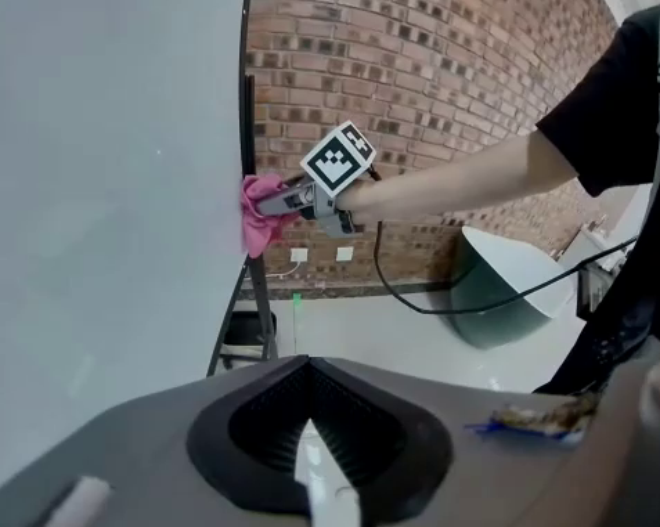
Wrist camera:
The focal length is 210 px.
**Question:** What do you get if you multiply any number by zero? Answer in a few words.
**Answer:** Always zero

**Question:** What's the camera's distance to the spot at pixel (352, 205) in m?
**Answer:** In this image, the depth of the spot at pixel (352, 205) is roughly 0.283 meters.

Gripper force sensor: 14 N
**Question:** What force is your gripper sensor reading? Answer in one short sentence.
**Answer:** My gripper force sensor reads 14 N.

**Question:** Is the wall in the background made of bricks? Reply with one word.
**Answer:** Yes

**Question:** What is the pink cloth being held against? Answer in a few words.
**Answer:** The edge of the white board

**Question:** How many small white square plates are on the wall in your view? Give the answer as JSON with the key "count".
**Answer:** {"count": 2}

